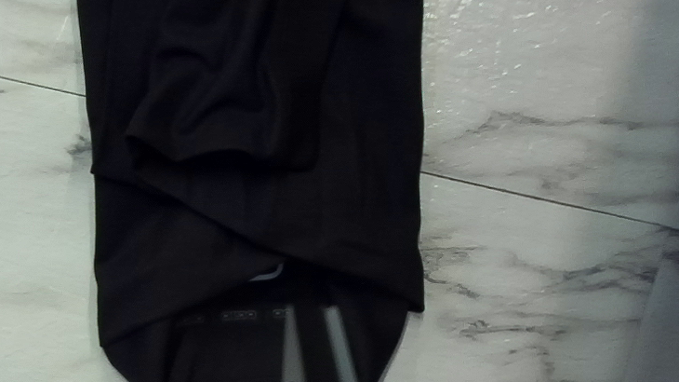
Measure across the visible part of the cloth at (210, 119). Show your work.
True size: about 18.6 cm
Edge pixels: (89, 119), (421, 119)
Size in the image = 421 - 89 = 332 px
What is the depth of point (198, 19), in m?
0.502
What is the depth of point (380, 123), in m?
0.546
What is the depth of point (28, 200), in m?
0.537
